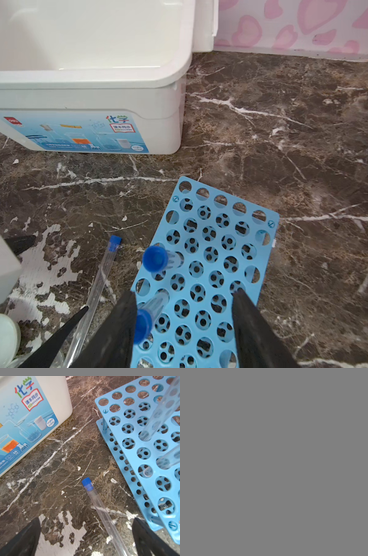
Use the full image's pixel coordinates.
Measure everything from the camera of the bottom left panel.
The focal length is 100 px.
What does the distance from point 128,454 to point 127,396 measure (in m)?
0.091

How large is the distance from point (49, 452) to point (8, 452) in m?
0.071

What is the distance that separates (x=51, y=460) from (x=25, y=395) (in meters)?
0.109

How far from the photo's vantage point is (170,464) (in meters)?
0.117

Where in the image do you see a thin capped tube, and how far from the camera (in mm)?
(101,508), 164 mm

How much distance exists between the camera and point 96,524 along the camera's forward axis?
0.165m

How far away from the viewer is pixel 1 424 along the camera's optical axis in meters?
0.138

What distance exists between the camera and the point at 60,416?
0.205 meters

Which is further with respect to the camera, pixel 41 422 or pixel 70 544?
pixel 41 422

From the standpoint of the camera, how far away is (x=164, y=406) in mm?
91

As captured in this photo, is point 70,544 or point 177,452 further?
point 70,544

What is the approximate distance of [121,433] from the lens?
0.143 meters

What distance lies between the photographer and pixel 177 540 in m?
0.102

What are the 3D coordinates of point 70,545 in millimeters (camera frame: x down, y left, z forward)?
(119, 32, 160)

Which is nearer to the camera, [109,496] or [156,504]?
[156,504]

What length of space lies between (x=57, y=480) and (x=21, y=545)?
5.17 inches

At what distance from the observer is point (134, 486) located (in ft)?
0.546

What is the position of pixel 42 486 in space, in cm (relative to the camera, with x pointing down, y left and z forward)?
(3.7, 9.4, 19.5)
